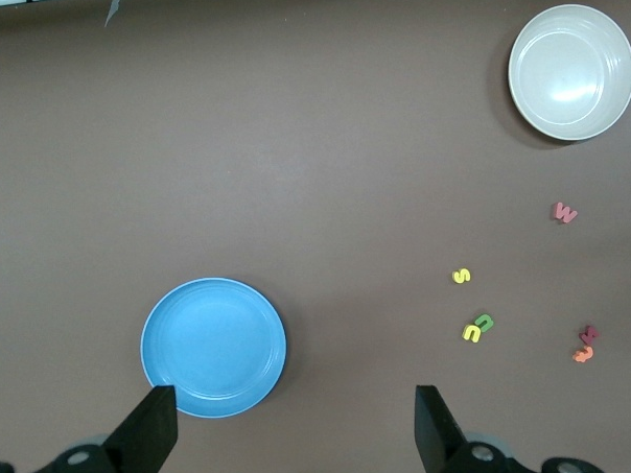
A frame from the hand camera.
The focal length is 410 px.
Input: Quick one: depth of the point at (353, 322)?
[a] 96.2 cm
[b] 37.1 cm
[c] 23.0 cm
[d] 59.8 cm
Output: d
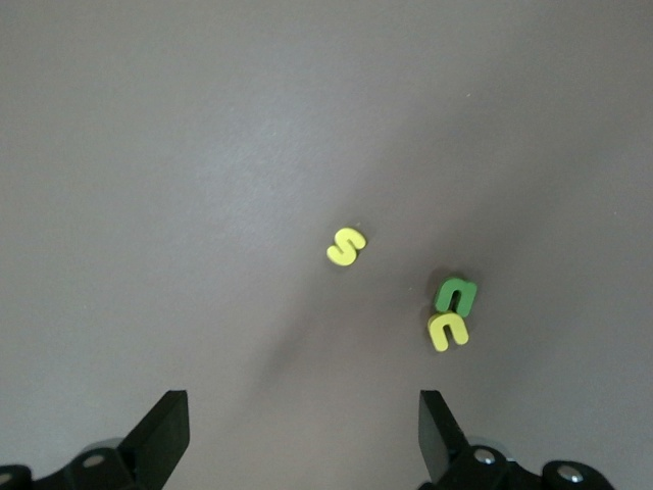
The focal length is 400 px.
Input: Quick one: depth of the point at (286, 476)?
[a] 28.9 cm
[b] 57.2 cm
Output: a
